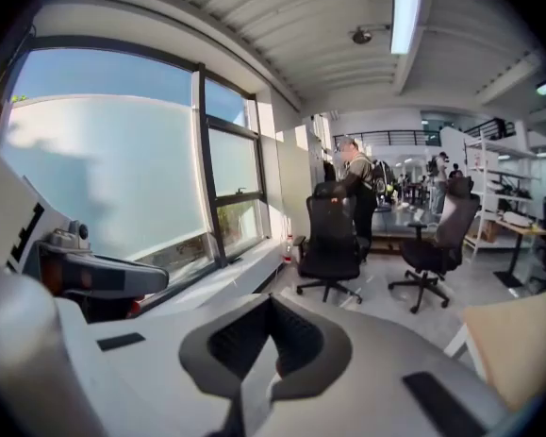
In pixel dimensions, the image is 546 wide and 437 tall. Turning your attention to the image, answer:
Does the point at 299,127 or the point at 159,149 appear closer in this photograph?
the point at 159,149

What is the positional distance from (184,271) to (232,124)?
1.61 metres

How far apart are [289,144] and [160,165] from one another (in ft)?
4.62

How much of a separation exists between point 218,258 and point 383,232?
2.64 meters

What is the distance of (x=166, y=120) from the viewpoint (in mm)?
878

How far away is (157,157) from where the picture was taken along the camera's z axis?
0.88 m

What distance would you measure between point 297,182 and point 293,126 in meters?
1.24

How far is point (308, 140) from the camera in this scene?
5.176 feet

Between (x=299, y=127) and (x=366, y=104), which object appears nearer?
(x=299, y=127)

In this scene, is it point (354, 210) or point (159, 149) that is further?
point (354, 210)

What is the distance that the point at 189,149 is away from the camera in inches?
43.38

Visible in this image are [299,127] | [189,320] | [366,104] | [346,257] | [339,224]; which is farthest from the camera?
[366,104]

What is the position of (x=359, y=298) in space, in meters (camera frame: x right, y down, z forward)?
(0.807, 0.739, 1.093)

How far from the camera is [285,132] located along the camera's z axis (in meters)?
1.64

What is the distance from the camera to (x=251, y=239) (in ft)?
6.40

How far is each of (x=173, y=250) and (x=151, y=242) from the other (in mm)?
216

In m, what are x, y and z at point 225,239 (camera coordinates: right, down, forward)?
(-0.532, 0.234, 1.548)

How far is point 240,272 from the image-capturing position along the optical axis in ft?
4.17

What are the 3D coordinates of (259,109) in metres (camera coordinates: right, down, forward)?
(-0.181, -1.531, 1.708)

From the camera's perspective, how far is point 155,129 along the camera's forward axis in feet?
2.68

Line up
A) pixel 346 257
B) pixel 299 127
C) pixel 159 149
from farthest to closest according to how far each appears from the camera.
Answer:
pixel 299 127
pixel 346 257
pixel 159 149

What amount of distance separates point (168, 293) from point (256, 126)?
2.14 metres

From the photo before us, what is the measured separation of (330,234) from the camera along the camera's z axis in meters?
1.37
